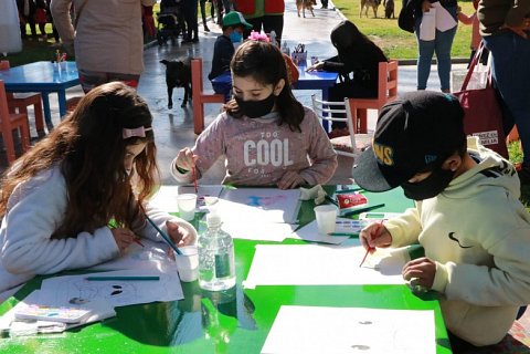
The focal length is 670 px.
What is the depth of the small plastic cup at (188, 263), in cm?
198.4
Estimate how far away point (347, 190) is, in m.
2.816
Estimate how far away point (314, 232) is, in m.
2.340
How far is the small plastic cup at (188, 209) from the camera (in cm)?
257.4
